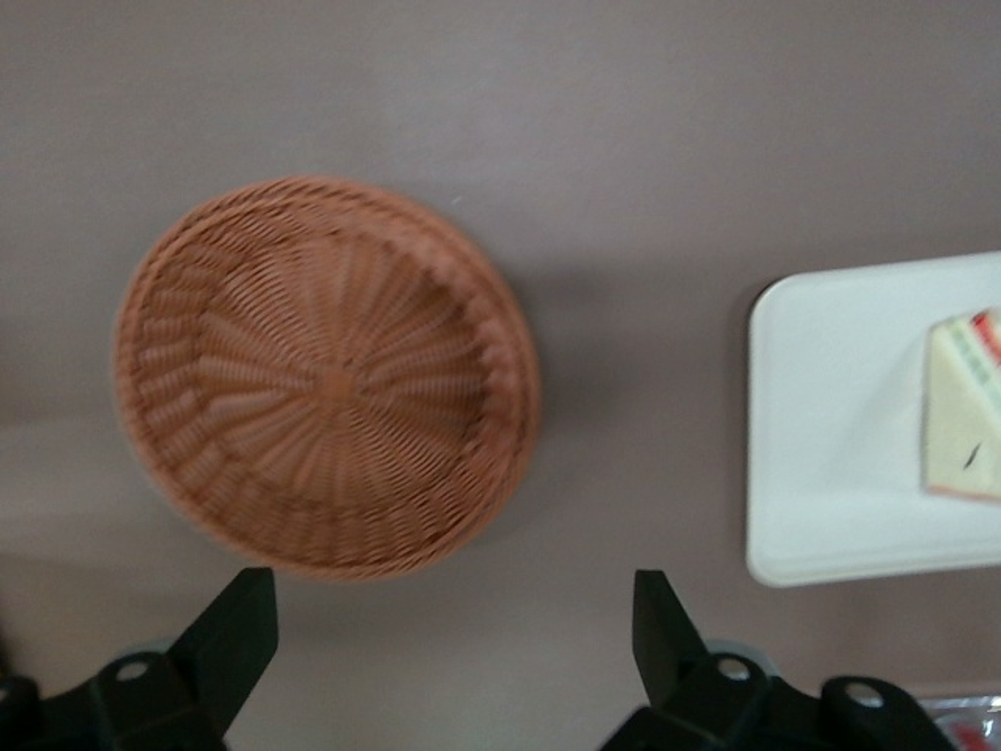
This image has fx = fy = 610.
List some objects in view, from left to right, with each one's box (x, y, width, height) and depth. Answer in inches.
1. brown wicker basket: [114, 177, 426, 403], 18.0 in
2. white rectangular tray: [748, 252, 253, 335], 19.7 in

